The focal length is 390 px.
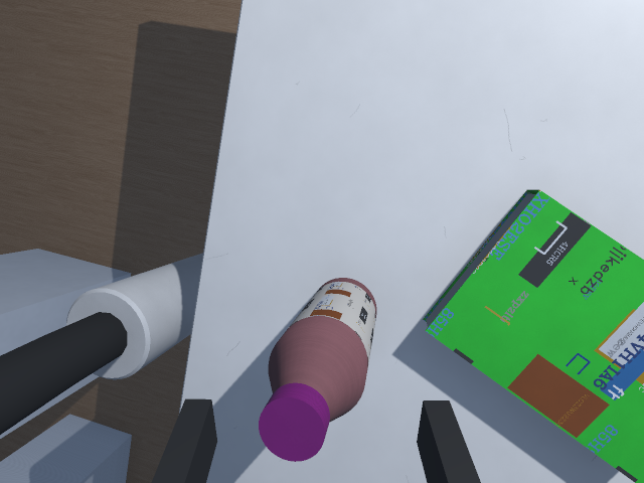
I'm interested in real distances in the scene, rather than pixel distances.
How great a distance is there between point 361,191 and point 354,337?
5.50 inches

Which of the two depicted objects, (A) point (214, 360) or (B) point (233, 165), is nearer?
(B) point (233, 165)

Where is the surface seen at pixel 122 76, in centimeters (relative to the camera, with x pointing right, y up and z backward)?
(-69.5, 57.2, -136.7)

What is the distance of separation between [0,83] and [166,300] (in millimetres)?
1618

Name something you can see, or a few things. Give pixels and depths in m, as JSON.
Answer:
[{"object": "book", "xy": [556, 325], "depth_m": 0.285}, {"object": "bottle", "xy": [318, 368], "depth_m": 0.195}]

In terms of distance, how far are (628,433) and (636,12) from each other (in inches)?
11.80

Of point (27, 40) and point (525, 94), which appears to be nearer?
point (525, 94)

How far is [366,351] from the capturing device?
0.235m

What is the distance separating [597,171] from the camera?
11.51 inches

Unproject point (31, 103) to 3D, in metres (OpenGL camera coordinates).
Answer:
(-1.068, 0.509, -1.447)

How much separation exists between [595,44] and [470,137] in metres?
0.103

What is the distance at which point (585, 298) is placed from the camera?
279 mm

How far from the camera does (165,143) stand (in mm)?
1369

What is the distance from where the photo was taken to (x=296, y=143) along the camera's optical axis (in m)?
0.331

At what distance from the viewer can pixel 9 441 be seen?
1680 mm

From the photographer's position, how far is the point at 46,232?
1.508 m

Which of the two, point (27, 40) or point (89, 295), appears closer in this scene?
point (89, 295)

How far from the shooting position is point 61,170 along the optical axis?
1460 millimetres
